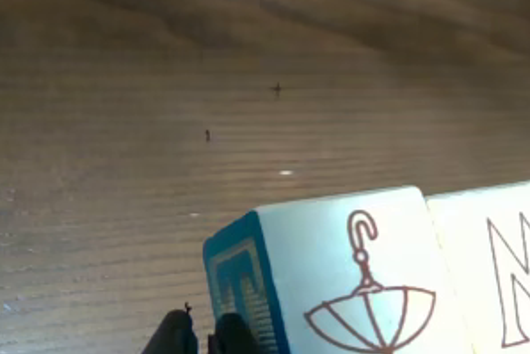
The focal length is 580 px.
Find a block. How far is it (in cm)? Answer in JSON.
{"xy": [328, 271], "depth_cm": 8.8}
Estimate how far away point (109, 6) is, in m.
0.22
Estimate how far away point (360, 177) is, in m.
0.26
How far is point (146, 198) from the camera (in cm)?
21.8
